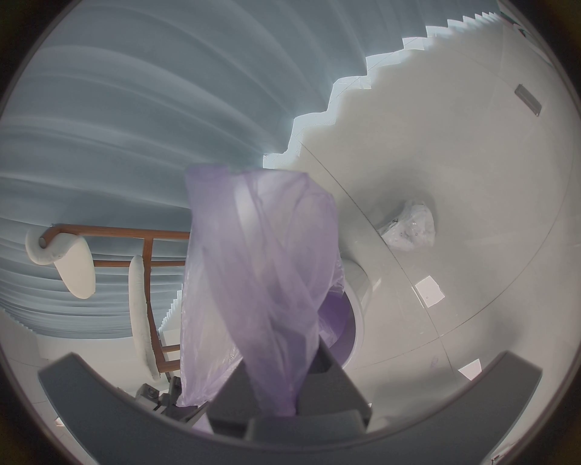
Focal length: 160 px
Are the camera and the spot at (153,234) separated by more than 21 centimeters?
Yes
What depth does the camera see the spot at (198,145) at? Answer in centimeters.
About 37.7 centimeters.
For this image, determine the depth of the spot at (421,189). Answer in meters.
It's 0.296 meters away.
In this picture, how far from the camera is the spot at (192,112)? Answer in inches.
I'd estimate 12.8 inches.
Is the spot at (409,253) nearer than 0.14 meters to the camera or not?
No
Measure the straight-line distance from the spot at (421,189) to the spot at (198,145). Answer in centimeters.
About 59.6 centimeters.
